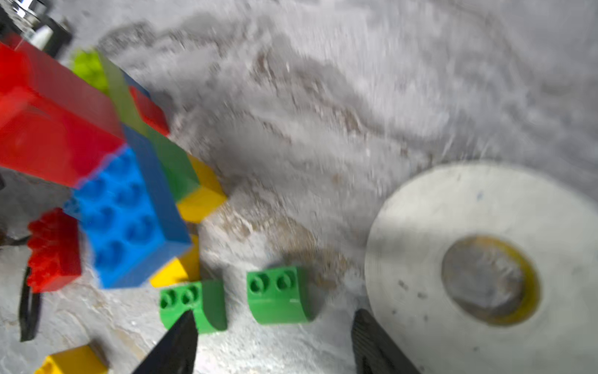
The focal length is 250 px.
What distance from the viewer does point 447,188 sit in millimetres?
158

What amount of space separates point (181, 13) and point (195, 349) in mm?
320

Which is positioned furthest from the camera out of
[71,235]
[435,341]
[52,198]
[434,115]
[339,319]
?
[52,198]

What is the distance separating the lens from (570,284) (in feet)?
0.438

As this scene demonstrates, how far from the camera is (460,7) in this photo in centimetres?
19.9

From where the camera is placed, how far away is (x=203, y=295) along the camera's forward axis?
15.4 centimetres

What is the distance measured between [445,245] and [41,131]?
0.194m

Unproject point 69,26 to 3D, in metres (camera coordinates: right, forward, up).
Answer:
(-0.331, 0.325, 0.215)

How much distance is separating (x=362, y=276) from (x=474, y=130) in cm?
11.4

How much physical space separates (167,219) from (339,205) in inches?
4.47

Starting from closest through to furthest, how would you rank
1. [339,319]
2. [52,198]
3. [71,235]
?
[339,319]
[71,235]
[52,198]

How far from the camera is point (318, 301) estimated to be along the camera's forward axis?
164 mm

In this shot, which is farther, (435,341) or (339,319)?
(339,319)

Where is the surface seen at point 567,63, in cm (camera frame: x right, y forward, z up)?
(16.7, 17.2, 7.2)

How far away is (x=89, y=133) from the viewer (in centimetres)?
9.2

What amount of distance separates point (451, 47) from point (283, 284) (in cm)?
19.6

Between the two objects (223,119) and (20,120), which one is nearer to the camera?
(20,120)

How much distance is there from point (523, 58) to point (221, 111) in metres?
0.224

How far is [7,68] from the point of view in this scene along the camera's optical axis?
7.3 centimetres

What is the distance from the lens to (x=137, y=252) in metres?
0.090

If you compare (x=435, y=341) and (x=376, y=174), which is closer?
(x=435, y=341)

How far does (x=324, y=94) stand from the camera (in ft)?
0.670

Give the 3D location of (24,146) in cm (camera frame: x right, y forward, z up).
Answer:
(-10.0, 8.1, 1.4)
